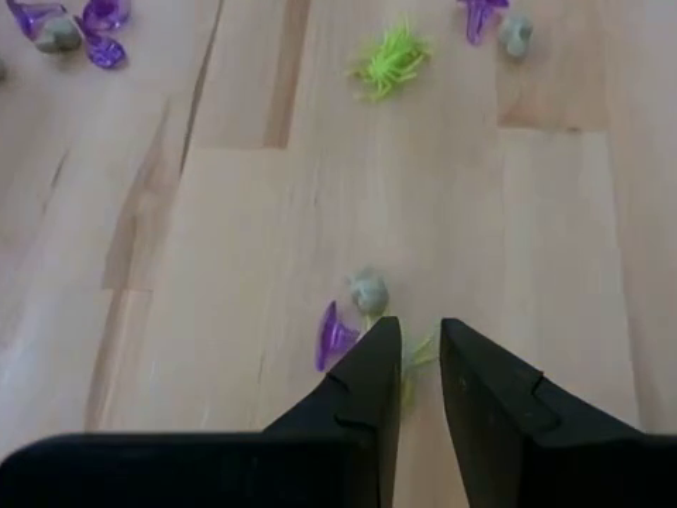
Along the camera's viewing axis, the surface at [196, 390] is 16.5 cm out.
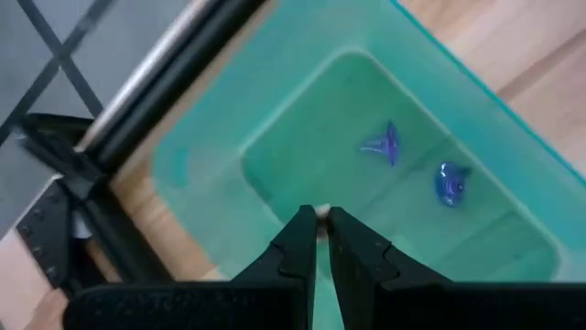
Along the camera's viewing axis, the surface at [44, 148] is 20.0 cm out.
